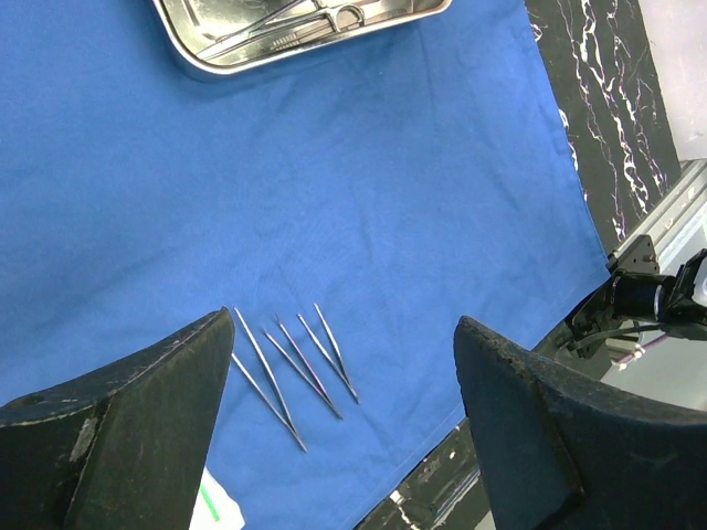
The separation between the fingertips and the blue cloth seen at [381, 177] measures 0.250 meters.
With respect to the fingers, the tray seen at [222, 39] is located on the left.
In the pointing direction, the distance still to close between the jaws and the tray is 0.241 meters.
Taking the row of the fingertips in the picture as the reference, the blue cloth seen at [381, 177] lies above it.
